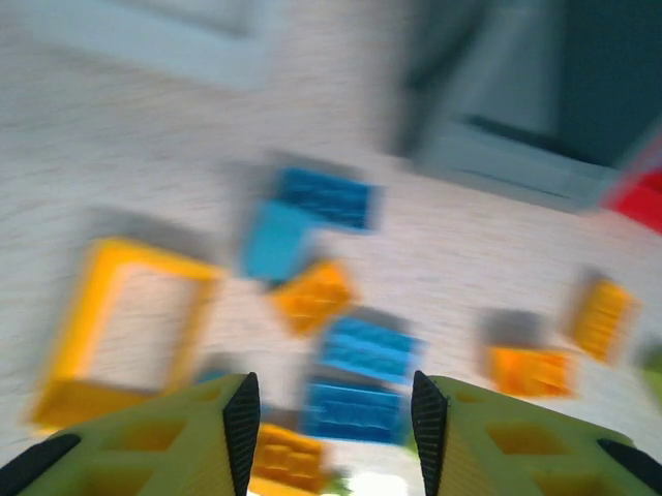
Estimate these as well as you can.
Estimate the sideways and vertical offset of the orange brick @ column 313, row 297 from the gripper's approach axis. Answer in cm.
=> 1.4 to the left, 6.6 down
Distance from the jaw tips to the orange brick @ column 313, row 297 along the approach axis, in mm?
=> 138
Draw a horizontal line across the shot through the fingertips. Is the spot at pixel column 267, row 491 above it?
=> no
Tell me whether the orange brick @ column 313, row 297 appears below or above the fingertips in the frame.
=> above
